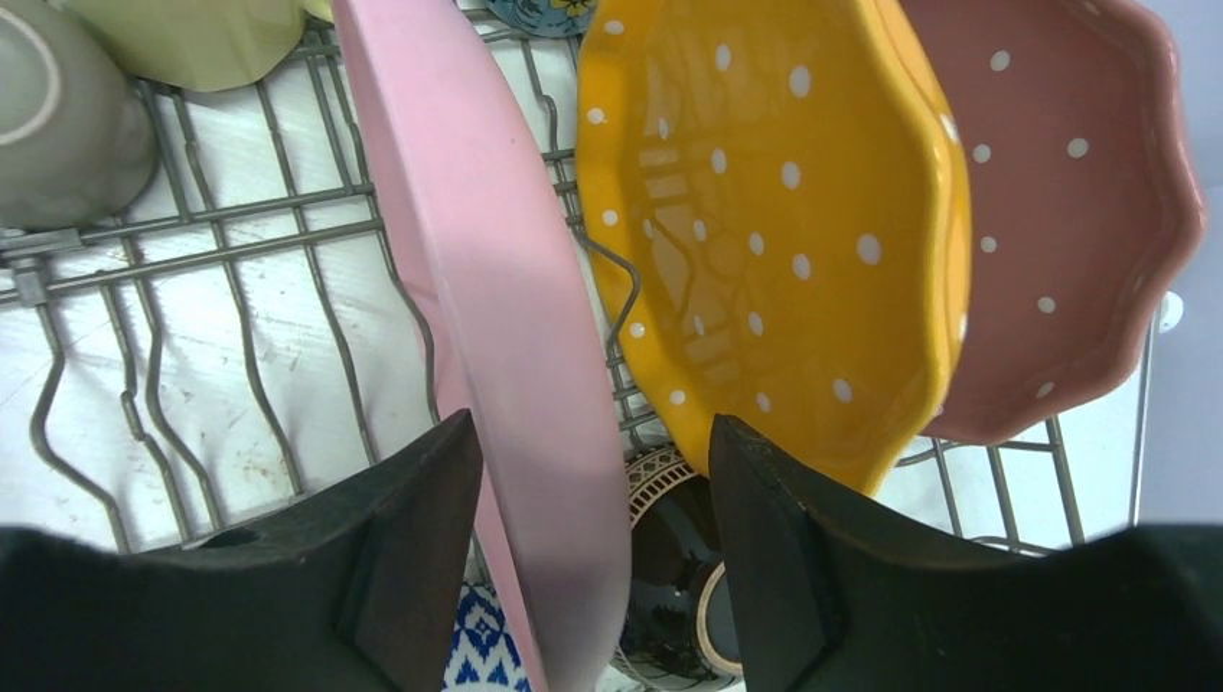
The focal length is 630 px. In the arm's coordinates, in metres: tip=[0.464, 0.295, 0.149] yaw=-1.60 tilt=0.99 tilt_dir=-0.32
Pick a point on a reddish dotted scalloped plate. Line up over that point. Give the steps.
Reddish dotted scalloped plate: pixel (1067, 229)
Going straight down, the gripper lands at: (472, 404)
Gap right in the image ≈ 0.160 m
Gap up in the image ≈ 0.059 m
Image right, in the arm's axes = (cos(yaw), sin(yaw)) = (cos(-1.60), sin(-1.60)) = (-0.029, -1.000)
Image up, in the arm's axes = (-sin(yaw), cos(yaw)) = (1.000, -0.029)
Move = gap right * image right + gap up * image up = 0.160 * (-0.029, -1.000) + 0.059 * (1.000, -0.029) = (0.054, -0.162) m
Goal = tip + move = (0.464, 0.295) + (0.054, -0.162) = (0.518, 0.133) m
Length of the move = sqrt(0.054^2 + (-0.162)^2) = 0.171 m
Lined up before moving (within 0.02 m)? 0.171 >= 0.02, so no
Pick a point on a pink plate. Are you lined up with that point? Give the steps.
Pink plate: pixel (505, 287)
Going straight down, the gripper lands at: (472, 404)
Gap right in the image ≈ -0.033 m, ignoring height (the point only appears right of the landing spot because of the viewpoint)
Gap up in the image ≈ 0.024 m
Image right, in the arm's axes = (cos(yaw), sin(yaw)) = (cos(-1.60), sin(-1.60)) = (-0.029, -1.000)
Image up, in the arm's axes = (-sin(yaw), cos(yaw)) = (1.000, -0.029)
Move = gap right * image right + gap up * image up = -0.033 * (-0.029, -1.000) + 0.024 * (1.000, -0.029) = (0.025, 0.032) m
Goal = tip + move = (0.464, 0.295) + (0.025, 0.032) = (0.489, 0.327) m
Length of the move = sqrt(0.025^2 + 0.032^2) = 0.041 m
Lined up (within 0.02 m)? 0.041 >= 0.02, so no
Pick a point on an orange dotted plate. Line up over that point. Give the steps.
Orange dotted plate: pixel (763, 244)
Going straight down, the gripper lands at: (472, 404)
Gap right in the image ≈ 0.067 m
Gap up in the image ≈ 0.053 m
Image right, in the arm's axes = (cos(yaw), sin(yaw)) = (cos(-1.60), sin(-1.60)) = (-0.029, -1.000)
Image up, in the arm's axes = (-sin(yaw), cos(yaw)) = (1.000, -0.029)
Move = gap right * image right + gap up * image up = 0.067 * (-0.029, -1.000) + 0.053 * (1.000, -0.029) = (0.051, -0.069) m
Goal = tip + move = (0.464, 0.295) + (0.051, -0.069) = (0.515, 0.226) m
Length of the move = sqrt(0.051^2 + (-0.069)^2) = 0.086 m
Lined up before moving (within 0.02 m)? 0.086 >= 0.02, so no
